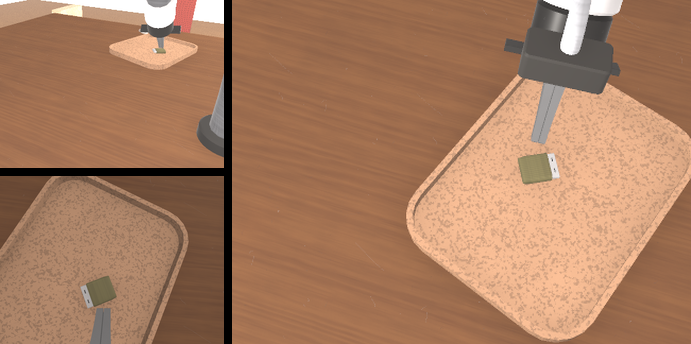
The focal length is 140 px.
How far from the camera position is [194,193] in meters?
0.217

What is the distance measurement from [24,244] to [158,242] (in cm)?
17.7

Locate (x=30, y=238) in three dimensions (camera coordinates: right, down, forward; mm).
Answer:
(-106, -27, 181)

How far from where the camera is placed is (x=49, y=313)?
0.545 feet

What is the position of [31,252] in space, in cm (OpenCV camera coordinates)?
(-10.2, -1.0, 17.8)

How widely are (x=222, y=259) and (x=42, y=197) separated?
0.856 feet

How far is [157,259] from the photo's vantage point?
0.619 ft

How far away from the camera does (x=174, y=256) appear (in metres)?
0.192

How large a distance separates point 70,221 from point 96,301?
0.363 feet

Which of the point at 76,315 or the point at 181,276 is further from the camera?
the point at 181,276

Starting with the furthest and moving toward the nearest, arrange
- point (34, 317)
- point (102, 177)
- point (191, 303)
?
1. point (102, 177)
2. point (191, 303)
3. point (34, 317)

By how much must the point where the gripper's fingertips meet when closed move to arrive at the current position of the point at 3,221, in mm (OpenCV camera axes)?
(-135, -104, 38)

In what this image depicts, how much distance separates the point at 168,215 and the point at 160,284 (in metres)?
0.093

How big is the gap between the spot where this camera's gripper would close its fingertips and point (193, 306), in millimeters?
121

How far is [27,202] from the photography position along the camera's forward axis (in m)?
0.193

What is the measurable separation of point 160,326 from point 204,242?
134 mm

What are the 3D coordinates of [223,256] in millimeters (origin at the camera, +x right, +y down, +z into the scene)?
(159, -5, 200)

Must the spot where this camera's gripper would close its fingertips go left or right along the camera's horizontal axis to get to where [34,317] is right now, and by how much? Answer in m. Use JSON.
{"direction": "left", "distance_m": 0.082}

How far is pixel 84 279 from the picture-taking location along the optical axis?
177mm

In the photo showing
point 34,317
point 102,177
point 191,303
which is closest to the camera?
point 34,317

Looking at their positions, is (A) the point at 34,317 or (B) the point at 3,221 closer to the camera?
(A) the point at 34,317

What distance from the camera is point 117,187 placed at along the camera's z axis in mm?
191

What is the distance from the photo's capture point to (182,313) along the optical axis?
0.181 metres

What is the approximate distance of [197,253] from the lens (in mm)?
199
